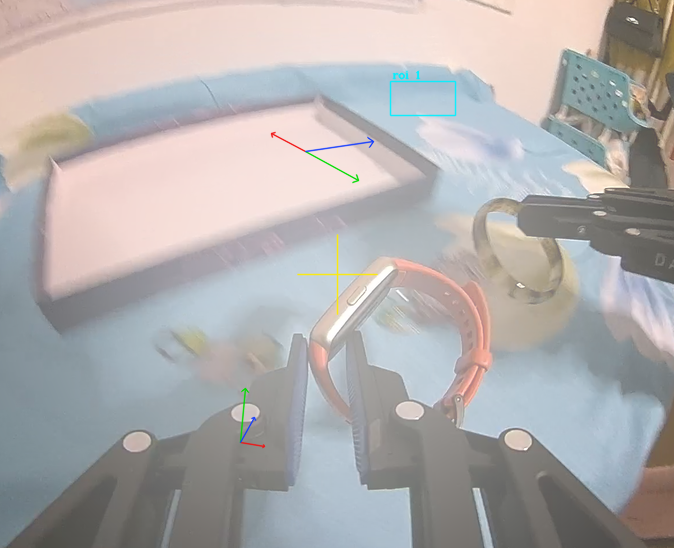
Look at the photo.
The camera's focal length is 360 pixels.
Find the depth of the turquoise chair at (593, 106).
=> Its depth is about 0.719 m.
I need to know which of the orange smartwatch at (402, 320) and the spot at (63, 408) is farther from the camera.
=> The orange smartwatch at (402, 320), I'd say.
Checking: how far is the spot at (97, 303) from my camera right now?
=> I'd say 0.161 m.
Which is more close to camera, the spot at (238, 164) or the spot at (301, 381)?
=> Closer: the spot at (301, 381)
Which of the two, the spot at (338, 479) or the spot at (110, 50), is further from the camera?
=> The spot at (110, 50) is further.
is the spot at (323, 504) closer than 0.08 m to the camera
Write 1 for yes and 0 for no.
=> 0
